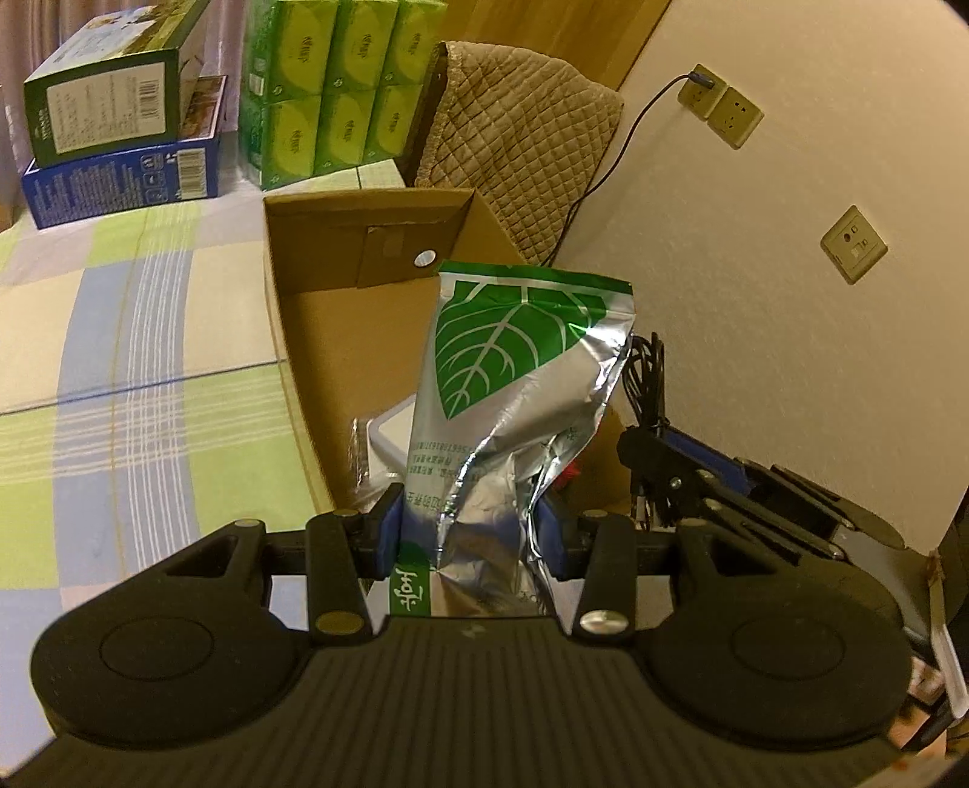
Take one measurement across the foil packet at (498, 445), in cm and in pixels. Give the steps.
Actual span ≈ 5.0 cm
Edges: (412, 430), (573, 458)
Span in the image = √((573 - 412)² + (458 - 430)²) = 163 px
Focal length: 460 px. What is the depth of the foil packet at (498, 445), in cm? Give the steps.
Distance from the camera = focal length · actual span / span in the image = 460 · 5.0 / 163 = 14.1 cm
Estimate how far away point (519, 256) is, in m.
0.389
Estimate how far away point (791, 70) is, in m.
0.447
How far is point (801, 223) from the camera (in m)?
0.533
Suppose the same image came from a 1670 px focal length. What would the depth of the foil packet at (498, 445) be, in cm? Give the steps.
Distance from the camera = focal length · actual span / span in the image = 1670 · 5.0 / 163 = 51.2 cm
